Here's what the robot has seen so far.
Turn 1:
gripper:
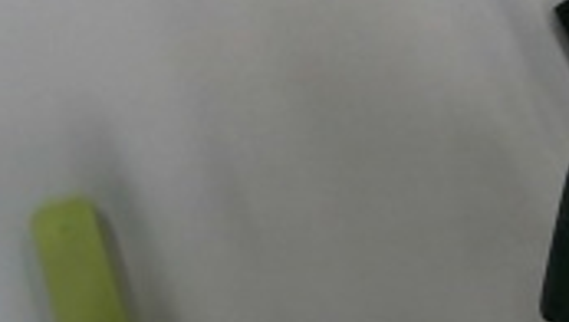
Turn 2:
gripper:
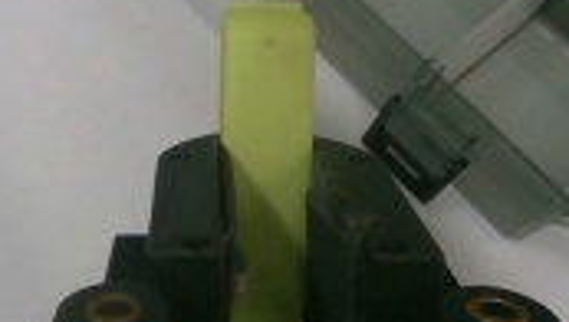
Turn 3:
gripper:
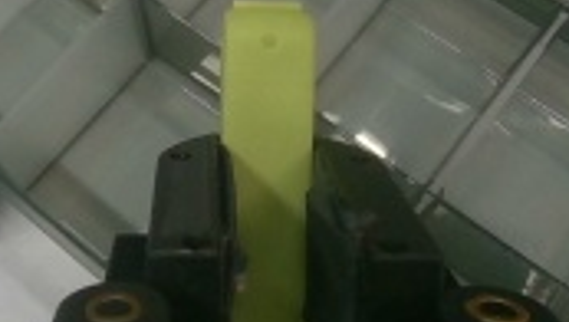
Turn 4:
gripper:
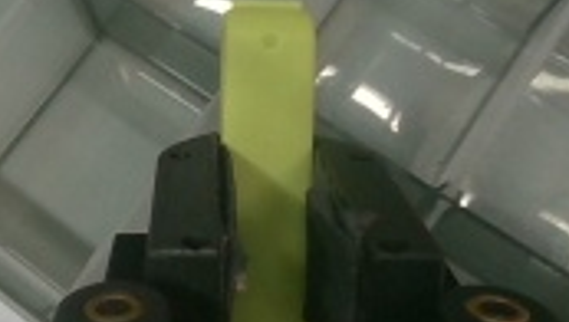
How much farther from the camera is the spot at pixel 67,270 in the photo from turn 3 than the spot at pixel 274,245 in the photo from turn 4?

0.112 meters

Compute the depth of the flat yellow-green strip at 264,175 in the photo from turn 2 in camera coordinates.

0.091 meters

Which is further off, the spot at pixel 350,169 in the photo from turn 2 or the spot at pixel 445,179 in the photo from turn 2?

the spot at pixel 445,179 in the photo from turn 2

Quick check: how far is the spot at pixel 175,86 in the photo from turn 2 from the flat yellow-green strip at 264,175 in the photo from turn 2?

0.135 meters

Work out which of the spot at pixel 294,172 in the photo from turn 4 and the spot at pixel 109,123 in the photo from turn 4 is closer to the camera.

the spot at pixel 294,172 in the photo from turn 4

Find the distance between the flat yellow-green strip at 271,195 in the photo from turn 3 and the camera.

0.092 meters

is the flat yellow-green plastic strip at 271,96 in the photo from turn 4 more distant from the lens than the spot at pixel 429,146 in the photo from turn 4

nope

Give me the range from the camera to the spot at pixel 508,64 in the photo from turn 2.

0.232 meters

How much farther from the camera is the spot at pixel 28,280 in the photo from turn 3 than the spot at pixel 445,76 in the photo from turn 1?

0.030 meters

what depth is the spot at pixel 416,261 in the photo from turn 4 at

0.075 meters

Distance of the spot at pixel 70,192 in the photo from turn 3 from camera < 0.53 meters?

yep

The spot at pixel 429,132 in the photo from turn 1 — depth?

0.169 meters

